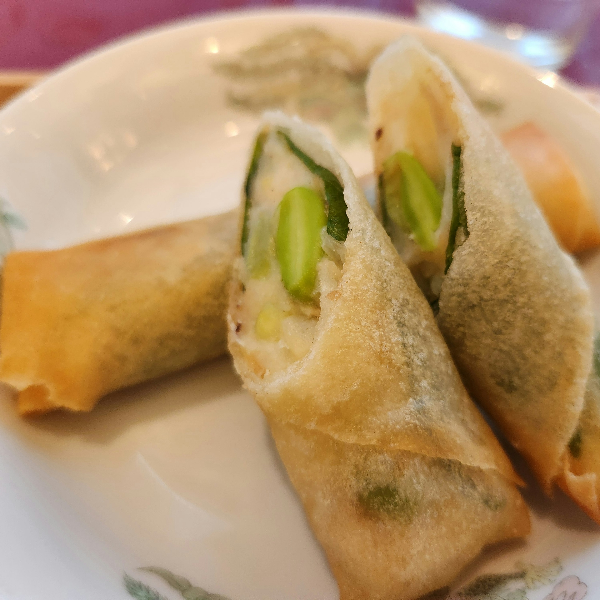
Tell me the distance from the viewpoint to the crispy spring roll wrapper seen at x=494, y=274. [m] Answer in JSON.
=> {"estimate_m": 0.102}
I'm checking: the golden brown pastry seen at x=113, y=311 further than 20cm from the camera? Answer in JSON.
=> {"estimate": false}
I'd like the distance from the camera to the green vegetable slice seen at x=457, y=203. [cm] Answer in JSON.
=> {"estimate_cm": 10.4}
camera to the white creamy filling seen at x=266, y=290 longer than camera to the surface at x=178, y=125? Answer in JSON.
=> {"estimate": false}
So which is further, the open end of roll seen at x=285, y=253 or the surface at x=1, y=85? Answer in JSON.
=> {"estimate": "surface at x=1, y=85"}
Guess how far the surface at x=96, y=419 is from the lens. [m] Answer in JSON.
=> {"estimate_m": 0.116}
